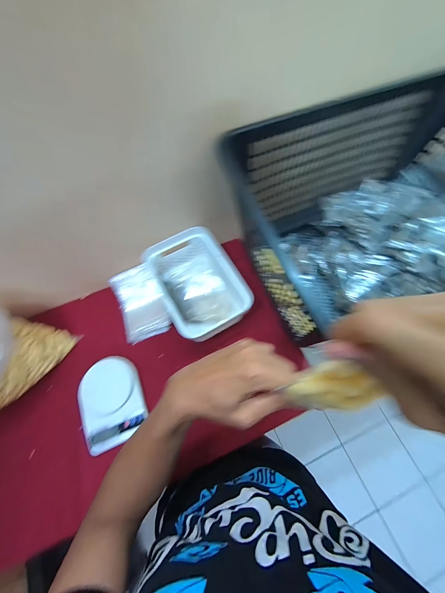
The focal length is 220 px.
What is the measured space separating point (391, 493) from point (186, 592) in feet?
4.811

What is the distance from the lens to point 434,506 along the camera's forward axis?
3.416ft

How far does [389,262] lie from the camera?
518 mm

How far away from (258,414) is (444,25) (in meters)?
2.104

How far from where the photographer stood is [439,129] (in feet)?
1.664

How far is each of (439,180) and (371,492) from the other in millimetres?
1414

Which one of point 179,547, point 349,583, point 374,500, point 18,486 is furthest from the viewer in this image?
point 374,500

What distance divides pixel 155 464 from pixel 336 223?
617 millimetres

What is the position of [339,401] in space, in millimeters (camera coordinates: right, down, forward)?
(87, 78, 167)

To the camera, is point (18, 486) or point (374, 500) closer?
point (18, 486)

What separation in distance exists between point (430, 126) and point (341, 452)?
4.659 feet

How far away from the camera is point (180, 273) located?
61.7 centimetres

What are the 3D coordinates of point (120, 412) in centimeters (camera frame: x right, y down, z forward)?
(-22.8, 26.1, 50.2)

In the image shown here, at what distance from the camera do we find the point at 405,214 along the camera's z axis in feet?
1.721

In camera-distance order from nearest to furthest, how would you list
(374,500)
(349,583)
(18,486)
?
1. (349,583)
2. (18,486)
3. (374,500)

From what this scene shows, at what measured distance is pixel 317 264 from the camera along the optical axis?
23.77 inches

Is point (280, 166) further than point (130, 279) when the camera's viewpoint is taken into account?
No

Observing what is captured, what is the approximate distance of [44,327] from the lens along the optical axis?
545 mm

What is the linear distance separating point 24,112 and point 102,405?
0.631 m

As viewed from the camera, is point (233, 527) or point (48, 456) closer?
point (233, 527)

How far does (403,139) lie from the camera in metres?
0.539

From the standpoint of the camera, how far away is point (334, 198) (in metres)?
0.606

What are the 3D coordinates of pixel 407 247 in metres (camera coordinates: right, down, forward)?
(0.415, -0.110, 0.504)
